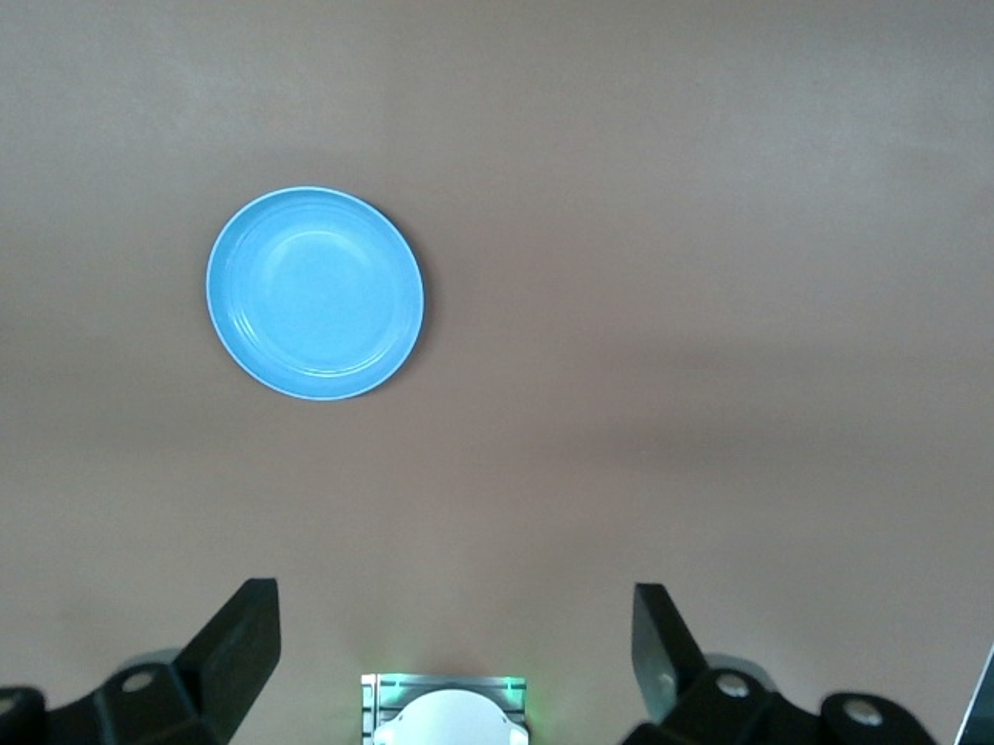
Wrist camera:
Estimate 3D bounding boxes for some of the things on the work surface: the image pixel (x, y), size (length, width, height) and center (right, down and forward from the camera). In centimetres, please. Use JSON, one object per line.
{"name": "blue plate", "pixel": [316, 294], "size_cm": [19.4, 19.3, 1.6], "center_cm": [-16.9, -7.2, 56.7]}

